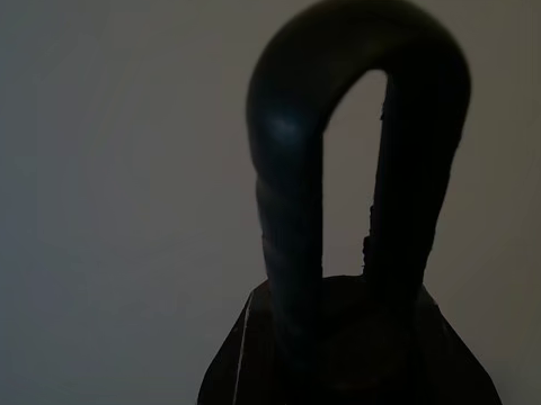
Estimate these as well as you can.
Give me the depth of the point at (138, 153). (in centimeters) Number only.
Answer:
34.4
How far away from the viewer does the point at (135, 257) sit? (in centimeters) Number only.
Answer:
38.3
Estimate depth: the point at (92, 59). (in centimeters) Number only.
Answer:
31.2
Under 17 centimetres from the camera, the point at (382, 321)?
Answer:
yep
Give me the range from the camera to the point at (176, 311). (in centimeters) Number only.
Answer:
40.8
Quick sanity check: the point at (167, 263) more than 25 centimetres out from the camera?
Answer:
yep
